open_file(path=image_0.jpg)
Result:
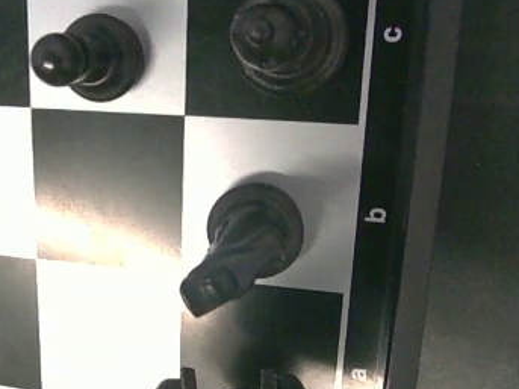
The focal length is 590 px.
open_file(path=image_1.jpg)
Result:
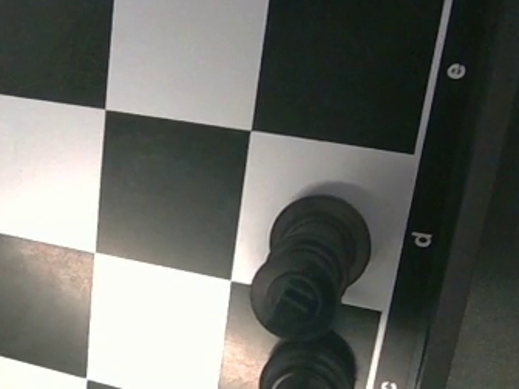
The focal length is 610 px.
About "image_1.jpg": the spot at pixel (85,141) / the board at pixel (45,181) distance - 1.4 cm.
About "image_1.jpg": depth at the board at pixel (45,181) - 13.2 cm.
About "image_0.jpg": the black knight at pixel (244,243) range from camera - 9.0 cm.
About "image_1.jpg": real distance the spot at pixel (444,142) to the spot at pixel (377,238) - 2.2 cm.
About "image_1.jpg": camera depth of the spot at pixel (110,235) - 13.1 cm.
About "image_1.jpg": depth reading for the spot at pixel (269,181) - 12.2 cm.
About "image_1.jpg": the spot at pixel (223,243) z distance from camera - 12.6 cm.
